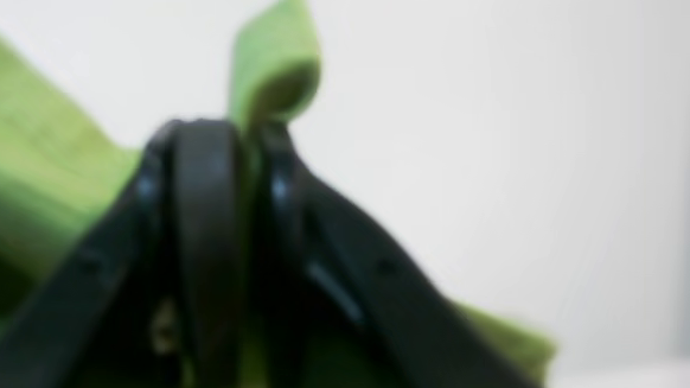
- farther from viewpoint the spot at [541, 161] vs the spot at [192, 140]: The spot at [541, 161].
- the spot at [560, 158] camera depth: 24.6 centimetres.
- which farther the spot at [657, 342] or the spot at [199, 203]: The spot at [657, 342].
- dist the spot at [657, 342] to the spot at [192, 140]: 19.2 centimetres.
